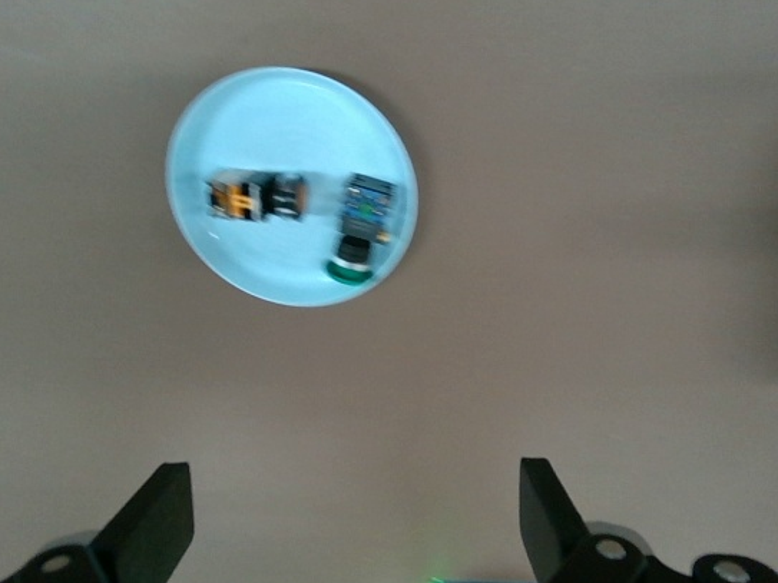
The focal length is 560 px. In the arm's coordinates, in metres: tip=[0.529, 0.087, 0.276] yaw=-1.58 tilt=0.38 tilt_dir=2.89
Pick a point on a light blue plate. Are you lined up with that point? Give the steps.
Light blue plate: pixel (267, 119)
Where the gripper would land: (412, 187)
Error right in the image ≈ -0.106 m
Error up in the image ≈ 0.045 m
Image right, in the arm's axes = (cos(yaw), sin(yaw)) = (cos(-1.58), sin(-1.58)) = (-0.009, -1.000)
Image up, in the arm's axes = (-sin(yaw), cos(yaw)) = (1.000, -0.009)
Move = error right × image right + error up × image up = -0.106 × (-0.009, -1.000) + 0.045 × (1.000, -0.009) = (0.046, 0.106) m
Goal = tip + move = (0.529, 0.087) + (0.046, 0.106) = (0.575, 0.193) m
Distance to move = √(0.046² + 0.106²) = 0.116 m
Lined up (within 0.02 m)? 0.116 ≥ 0.02, so no
